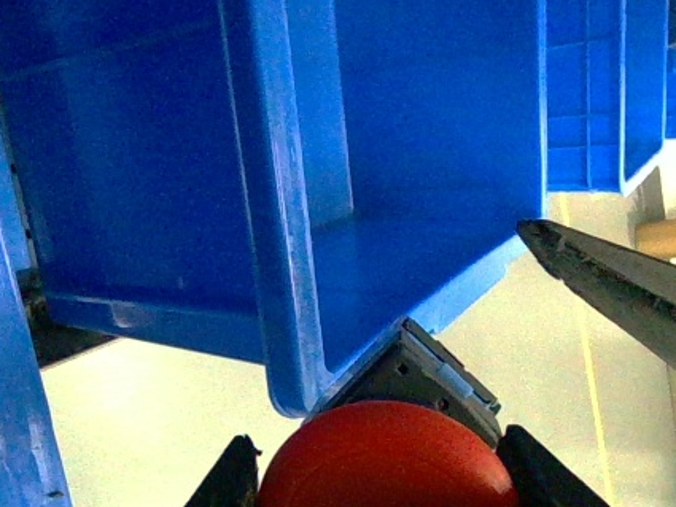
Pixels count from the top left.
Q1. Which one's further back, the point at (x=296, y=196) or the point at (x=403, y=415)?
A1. The point at (x=296, y=196).

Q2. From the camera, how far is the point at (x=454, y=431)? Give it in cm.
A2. Around 8.2 cm.

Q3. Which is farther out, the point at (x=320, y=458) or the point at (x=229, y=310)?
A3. The point at (x=229, y=310).

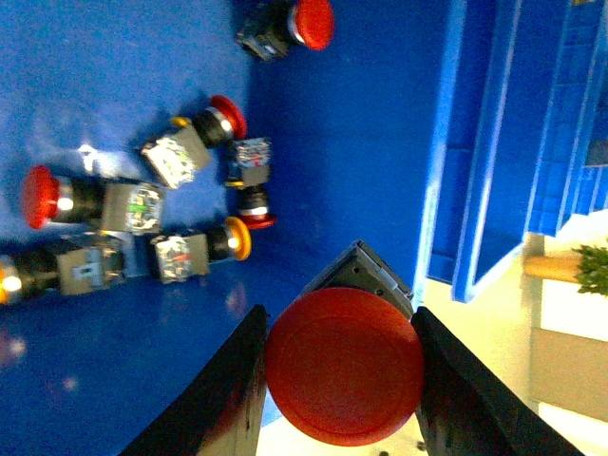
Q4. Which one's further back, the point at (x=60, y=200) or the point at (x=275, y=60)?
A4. The point at (x=275, y=60).

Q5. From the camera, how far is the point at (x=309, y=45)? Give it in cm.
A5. Around 27.0 cm.

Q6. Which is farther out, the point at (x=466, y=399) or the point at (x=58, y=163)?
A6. The point at (x=58, y=163).

